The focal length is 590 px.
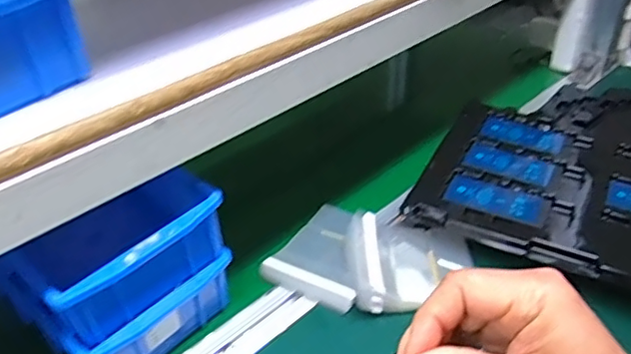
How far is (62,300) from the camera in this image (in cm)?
38.3

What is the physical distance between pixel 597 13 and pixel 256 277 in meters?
0.591

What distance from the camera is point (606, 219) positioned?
0.543 m

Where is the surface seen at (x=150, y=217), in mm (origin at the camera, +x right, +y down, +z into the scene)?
(-141, 36, 525)

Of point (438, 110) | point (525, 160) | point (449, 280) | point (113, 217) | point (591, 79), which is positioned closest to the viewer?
point (449, 280)

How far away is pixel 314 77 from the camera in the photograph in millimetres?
483

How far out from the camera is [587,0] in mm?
784

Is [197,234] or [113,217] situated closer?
[197,234]

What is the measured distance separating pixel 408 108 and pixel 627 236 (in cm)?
60.4

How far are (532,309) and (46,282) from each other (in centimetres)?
40.1

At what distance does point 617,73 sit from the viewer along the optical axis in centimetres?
88.3

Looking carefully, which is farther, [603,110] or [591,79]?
[591,79]

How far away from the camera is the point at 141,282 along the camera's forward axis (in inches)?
16.95

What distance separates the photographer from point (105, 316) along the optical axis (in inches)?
16.42

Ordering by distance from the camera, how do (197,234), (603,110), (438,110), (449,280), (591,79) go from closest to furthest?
1. (449,280)
2. (197,234)
3. (603,110)
4. (591,79)
5. (438,110)

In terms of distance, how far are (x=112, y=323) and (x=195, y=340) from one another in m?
0.093

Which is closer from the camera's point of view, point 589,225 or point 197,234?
point 197,234

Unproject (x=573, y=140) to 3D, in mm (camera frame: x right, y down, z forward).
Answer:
(292, -42, 647)

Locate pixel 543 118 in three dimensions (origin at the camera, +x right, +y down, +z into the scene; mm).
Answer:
(271, -70, 682)

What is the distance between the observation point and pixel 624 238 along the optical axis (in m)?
0.526

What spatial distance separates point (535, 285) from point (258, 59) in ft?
0.795

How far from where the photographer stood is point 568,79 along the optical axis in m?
0.820

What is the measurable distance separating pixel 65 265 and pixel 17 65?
219 mm
